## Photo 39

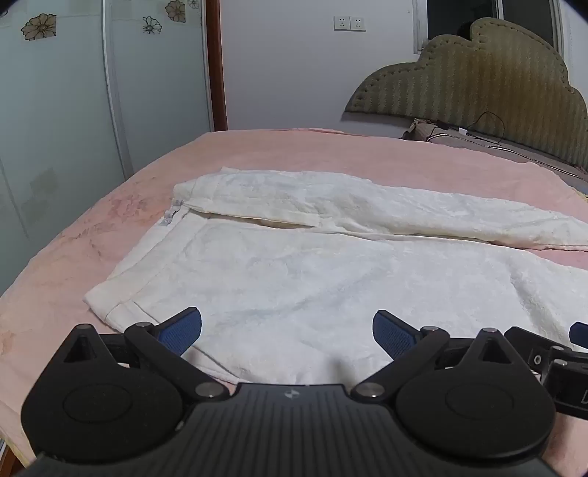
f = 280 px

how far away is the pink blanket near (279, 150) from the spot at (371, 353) ~54.2 centimeters
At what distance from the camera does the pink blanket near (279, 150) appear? ~62.7 centimeters
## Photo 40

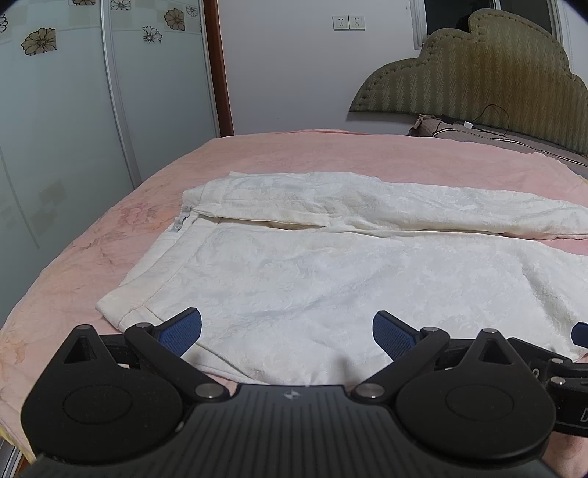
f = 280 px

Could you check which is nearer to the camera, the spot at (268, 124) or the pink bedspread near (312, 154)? the pink bedspread near (312, 154)
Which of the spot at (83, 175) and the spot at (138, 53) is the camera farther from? the spot at (138, 53)
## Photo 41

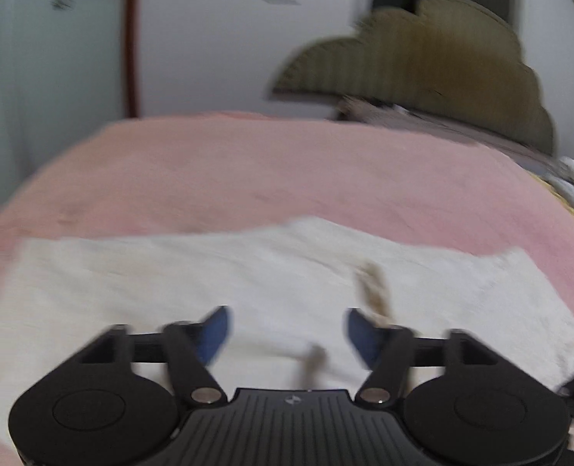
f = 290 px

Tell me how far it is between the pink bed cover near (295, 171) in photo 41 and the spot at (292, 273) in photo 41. ~24.6 centimeters
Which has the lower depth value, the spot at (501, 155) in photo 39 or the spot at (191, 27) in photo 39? the spot at (501, 155) in photo 39
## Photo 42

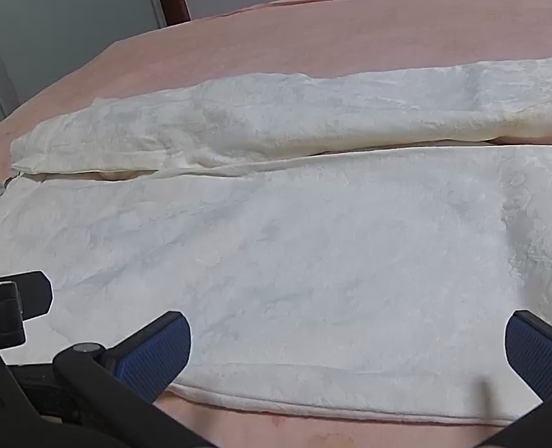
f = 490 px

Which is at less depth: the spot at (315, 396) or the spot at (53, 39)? the spot at (315, 396)
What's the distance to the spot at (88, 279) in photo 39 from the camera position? ~25.5 centimeters
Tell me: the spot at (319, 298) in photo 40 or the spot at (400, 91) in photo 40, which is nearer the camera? the spot at (319, 298) in photo 40
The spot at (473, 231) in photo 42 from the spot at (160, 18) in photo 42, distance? ~177.9 centimeters
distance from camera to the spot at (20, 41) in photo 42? ~112.8 centimeters
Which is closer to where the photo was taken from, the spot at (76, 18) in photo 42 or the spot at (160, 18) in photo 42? the spot at (76, 18) in photo 42
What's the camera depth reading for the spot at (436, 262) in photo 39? ~26.9 centimeters
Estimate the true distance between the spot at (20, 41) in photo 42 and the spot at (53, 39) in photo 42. ~12.6 centimeters
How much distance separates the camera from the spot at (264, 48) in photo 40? ~137.1 centimeters
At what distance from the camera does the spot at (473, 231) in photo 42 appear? ~23.1 centimeters
